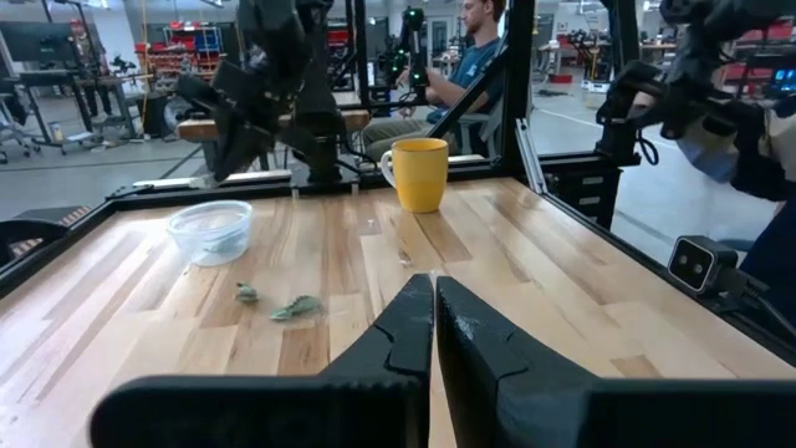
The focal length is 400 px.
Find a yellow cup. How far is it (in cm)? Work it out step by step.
Position in the image: (416, 176)
Edge pixels: (414, 138), (414, 212)
Apparent size = 212 - 138 = 74 px
Real size ~ 11.5 cm
Depth = focal length * real size / apparent size = 400 * 11.5 / 74 = 62.2 cm
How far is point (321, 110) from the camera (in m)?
0.674
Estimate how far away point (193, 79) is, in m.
0.483
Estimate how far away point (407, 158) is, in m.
0.595
